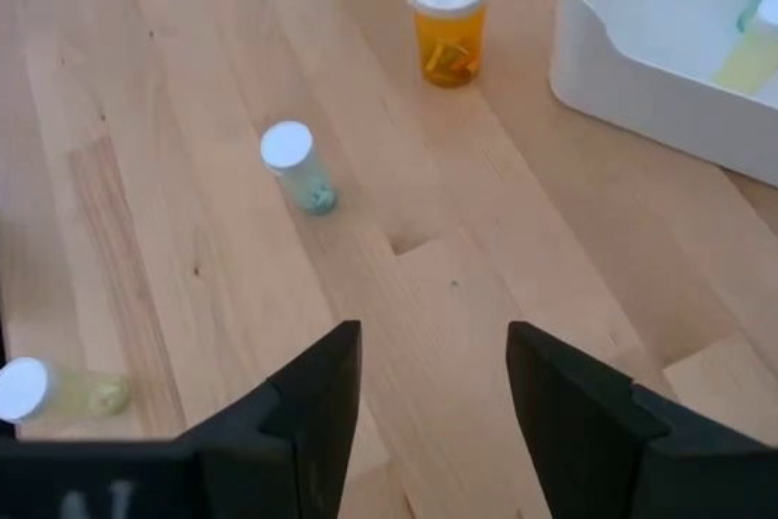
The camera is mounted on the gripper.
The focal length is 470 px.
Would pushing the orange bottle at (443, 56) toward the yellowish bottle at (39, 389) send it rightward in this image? no
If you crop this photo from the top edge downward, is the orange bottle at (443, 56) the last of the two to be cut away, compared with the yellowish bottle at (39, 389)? no
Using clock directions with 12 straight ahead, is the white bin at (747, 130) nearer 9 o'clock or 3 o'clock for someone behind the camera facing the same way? 3 o'clock
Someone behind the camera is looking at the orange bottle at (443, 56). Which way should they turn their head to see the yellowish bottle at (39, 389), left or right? left
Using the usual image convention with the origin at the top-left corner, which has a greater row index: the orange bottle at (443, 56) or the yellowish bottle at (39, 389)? the yellowish bottle
